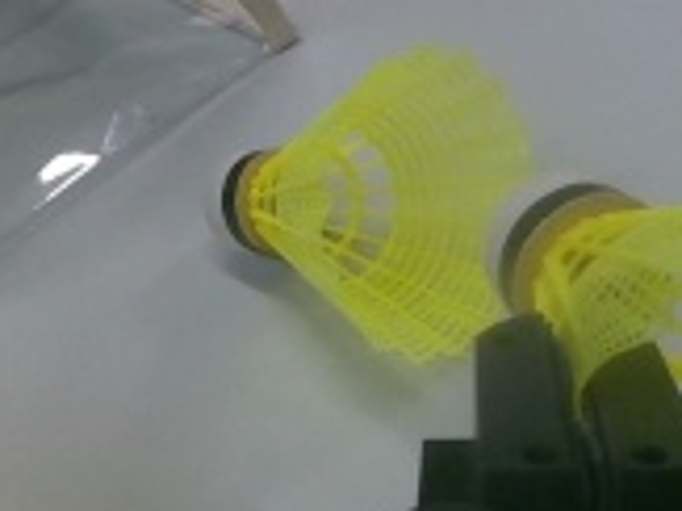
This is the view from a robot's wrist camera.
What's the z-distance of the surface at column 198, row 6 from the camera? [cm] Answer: 35.1
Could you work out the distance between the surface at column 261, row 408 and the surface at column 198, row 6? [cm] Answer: 19.2
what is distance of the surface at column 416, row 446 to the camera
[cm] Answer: 18.7
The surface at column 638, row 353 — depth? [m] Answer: 0.102
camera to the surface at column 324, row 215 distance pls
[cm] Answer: 21.5
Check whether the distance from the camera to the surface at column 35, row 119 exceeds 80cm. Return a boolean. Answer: false
